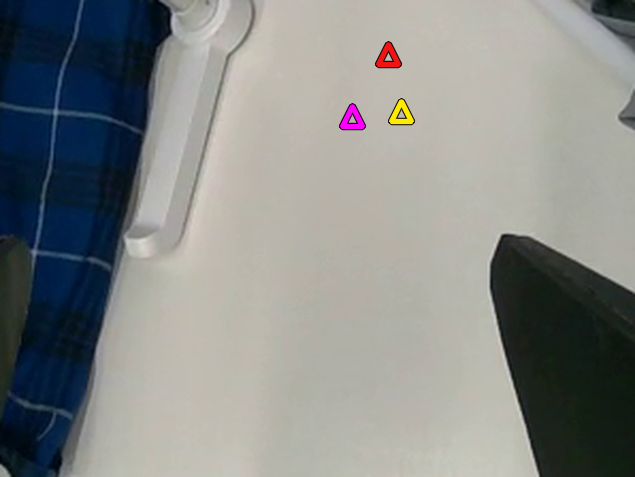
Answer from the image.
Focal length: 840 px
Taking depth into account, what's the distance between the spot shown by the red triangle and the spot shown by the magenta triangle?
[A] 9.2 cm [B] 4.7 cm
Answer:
[B]
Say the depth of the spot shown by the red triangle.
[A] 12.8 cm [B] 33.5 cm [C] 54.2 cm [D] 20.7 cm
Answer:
[C]
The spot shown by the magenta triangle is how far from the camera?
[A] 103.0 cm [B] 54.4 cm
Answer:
[B]
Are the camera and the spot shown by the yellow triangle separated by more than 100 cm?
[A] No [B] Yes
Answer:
[A]
